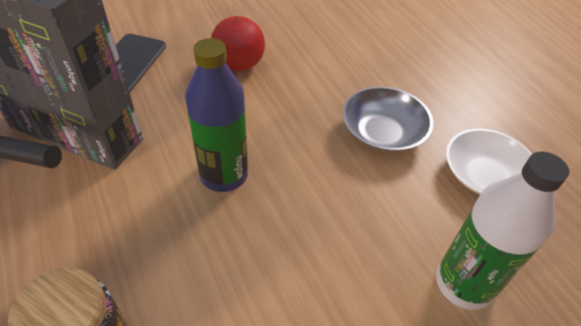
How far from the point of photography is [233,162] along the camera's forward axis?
531 millimetres

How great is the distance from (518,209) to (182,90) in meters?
0.481

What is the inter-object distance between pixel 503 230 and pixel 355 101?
0.313 metres

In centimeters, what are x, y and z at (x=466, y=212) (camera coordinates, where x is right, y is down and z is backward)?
(21.2, 6.0, -55.9)

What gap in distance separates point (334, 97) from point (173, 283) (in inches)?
13.78

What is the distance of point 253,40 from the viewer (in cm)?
66.6

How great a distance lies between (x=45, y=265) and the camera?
495mm

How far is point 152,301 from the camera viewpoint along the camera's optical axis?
47.3cm

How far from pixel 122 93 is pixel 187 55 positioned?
0.214 m

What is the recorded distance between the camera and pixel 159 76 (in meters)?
0.699

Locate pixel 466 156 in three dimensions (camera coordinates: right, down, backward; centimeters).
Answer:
(23.0, -0.9, -61.2)

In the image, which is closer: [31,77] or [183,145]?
[31,77]

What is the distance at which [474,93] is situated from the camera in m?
0.703

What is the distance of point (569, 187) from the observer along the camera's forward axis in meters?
0.590

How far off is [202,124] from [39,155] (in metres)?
0.152

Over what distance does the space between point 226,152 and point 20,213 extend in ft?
0.812

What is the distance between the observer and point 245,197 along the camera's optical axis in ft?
1.842

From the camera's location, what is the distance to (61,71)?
0.474 metres

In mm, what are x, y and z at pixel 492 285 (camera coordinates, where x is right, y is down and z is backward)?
(190, 115, -435)
